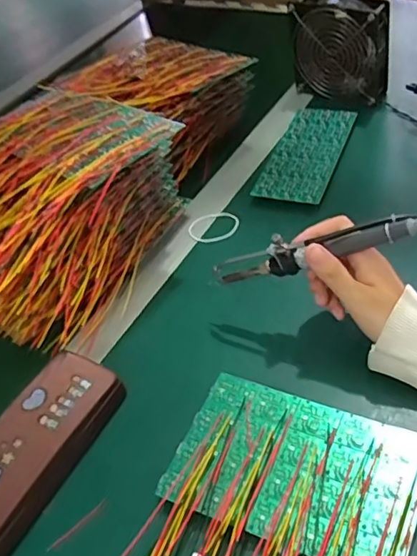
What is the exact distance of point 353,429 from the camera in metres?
0.380

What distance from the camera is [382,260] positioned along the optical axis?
1.314 feet

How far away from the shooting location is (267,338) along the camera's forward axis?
47.6 cm

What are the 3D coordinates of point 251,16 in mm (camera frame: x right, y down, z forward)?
(83, -450, 939)

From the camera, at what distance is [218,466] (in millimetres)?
389

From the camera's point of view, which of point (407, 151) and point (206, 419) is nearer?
point (206, 419)

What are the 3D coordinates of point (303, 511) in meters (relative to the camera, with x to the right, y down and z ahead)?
(0.065, 0.157, 0.353)

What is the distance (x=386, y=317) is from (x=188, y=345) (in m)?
0.182

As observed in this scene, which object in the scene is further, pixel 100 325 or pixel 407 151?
pixel 407 151

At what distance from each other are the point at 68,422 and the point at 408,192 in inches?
15.61

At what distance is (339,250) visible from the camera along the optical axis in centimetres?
39.8

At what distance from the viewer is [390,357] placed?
0.387 meters

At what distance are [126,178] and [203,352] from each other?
0.168 m

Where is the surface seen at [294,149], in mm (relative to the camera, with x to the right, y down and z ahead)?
(105, -149, 625)

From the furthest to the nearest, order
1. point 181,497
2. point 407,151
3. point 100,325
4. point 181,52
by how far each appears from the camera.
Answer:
point 181,52
point 407,151
point 100,325
point 181,497

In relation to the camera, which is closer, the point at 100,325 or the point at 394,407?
the point at 394,407

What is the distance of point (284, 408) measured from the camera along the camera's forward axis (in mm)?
405

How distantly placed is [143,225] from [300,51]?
0.321 meters

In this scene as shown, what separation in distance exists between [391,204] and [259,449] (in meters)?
0.304

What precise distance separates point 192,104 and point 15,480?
39.9 cm

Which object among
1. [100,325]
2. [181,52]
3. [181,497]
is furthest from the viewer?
[181,52]

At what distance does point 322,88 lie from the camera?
70.1cm

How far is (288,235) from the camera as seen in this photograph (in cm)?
54.6
